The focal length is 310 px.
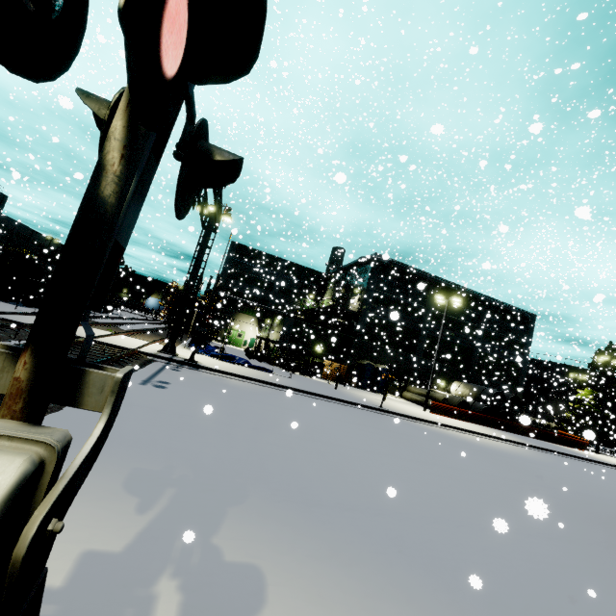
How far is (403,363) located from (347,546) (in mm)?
32927

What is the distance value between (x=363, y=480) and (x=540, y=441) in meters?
29.6

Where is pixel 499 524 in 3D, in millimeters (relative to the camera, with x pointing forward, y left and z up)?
(3803, -2359, -2668)

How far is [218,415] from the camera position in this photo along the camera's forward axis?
9.33 metres

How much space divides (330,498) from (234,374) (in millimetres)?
12040

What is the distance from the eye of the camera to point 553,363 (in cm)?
5622

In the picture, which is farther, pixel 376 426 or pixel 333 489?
pixel 376 426

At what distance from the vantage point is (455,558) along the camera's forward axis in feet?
16.4

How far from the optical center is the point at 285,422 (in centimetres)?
1072

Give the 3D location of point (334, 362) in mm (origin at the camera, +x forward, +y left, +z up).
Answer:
(33375, -2868, -5893)

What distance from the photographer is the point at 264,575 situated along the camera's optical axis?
11.6 feet

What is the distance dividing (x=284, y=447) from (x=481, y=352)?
38.1 m

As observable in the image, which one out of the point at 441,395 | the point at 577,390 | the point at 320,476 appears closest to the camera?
the point at 320,476

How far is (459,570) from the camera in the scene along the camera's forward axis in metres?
4.73

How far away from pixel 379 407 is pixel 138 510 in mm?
17353

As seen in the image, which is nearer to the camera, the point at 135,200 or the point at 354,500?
the point at 135,200

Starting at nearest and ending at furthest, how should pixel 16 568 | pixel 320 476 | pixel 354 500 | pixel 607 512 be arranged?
pixel 16 568, pixel 354 500, pixel 320 476, pixel 607 512

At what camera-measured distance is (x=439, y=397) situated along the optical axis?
3017 centimetres

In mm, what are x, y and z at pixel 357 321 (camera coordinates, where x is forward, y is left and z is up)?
(34188, -5502, -1549)

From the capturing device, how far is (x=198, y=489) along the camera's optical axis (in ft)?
16.2

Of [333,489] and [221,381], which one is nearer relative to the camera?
[333,489]

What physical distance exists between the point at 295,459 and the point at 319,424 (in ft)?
14.3

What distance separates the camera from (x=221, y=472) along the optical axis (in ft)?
18.9
